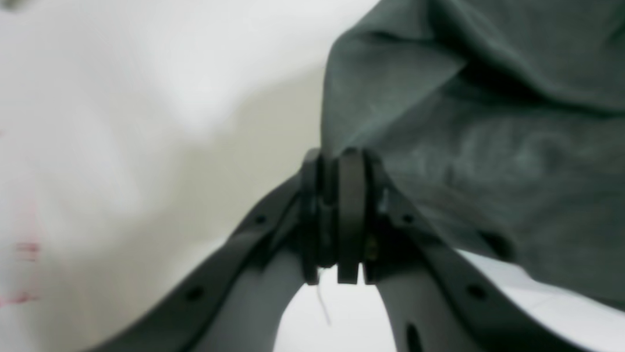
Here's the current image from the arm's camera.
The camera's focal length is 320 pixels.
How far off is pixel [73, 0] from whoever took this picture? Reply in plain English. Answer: Somewhere near 0.315 m.
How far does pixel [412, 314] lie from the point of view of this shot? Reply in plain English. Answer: 0.075 m or so.
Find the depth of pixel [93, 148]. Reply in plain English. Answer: It's 0.277 m away.
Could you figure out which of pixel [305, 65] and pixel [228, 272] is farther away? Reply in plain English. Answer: I'd go with pixel [305, 65].
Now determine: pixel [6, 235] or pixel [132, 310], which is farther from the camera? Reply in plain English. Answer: Probably pixel [6, 235].
